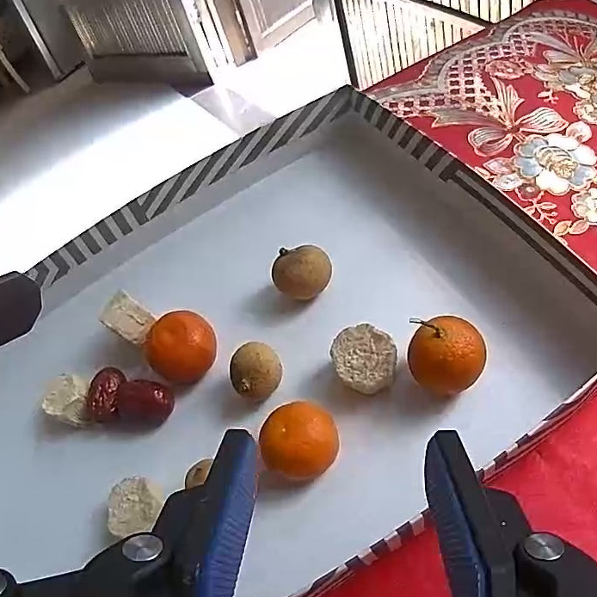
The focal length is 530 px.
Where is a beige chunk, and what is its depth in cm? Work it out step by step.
Position in the image: (363, 355)
Endpoints: (332, 342), (394, 373)
Apparent span = √((394 - 332)² + (373 - 342)²) = 69 px
True span ≈ 3.0 cm
Depth = focal length × true span / apparent span = 530 × 3.0 / 69 = 23.0 cm
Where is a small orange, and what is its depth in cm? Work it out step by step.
Position in the image: (296, 440)
Endpoints: (264, 422), (335, 458)
Apparent span = √((335 - 264)² + (458 - 422)²) = 80 px
True span ≈ 3.1 cm
Depth = focal length × true span / apparent span = 530 × 3.1 / 80 = 20.5 cm
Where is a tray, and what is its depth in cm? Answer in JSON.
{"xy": [415, 235], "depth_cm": 27.5}
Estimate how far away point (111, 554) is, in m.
0.073
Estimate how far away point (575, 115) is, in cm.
30.5
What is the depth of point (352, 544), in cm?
19.6
